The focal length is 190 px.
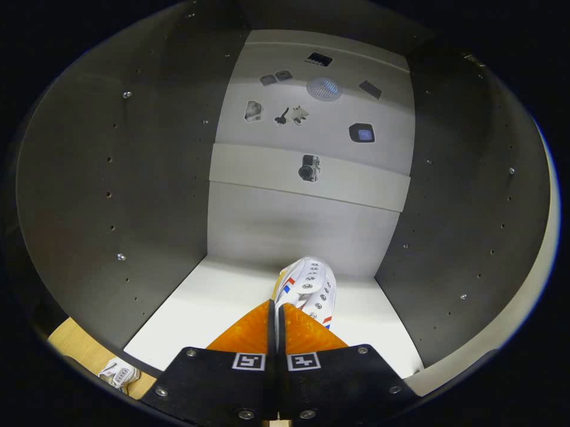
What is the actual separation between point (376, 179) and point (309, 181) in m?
0.112

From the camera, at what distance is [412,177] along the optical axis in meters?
0.273

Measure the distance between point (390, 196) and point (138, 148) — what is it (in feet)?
1.140

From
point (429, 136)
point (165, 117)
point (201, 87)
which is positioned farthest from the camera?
point (429, 136)

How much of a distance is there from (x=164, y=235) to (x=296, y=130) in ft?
0.823

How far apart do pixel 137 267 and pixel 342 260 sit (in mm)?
313

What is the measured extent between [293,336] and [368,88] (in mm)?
398

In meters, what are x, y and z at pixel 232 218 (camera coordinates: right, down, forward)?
(-0.087, 0.009, 0.315)

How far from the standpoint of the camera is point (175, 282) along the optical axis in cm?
22.5

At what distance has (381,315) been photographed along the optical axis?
0.230 m

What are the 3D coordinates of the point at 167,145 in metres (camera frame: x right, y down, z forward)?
(-0.123, -0.084, 0.167)

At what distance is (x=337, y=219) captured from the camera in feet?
1.012

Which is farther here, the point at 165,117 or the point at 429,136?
the point at 429,136

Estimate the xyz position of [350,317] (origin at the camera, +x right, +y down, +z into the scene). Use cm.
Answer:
(9.4, 16.7, 22.7)

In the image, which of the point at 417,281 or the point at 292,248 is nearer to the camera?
the point at 417,281

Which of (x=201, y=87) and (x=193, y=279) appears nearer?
(x=201, y=87)

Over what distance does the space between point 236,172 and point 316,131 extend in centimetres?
14.5

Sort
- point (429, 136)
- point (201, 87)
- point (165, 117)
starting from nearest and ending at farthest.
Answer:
point (165, 117), point (201, 87), point (429, 136)

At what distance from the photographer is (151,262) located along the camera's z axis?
6.75 inches

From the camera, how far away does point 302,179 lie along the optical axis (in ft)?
0.964

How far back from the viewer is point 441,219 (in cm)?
19.0

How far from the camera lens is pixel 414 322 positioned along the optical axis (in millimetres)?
173

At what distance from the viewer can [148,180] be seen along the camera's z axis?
0.152m
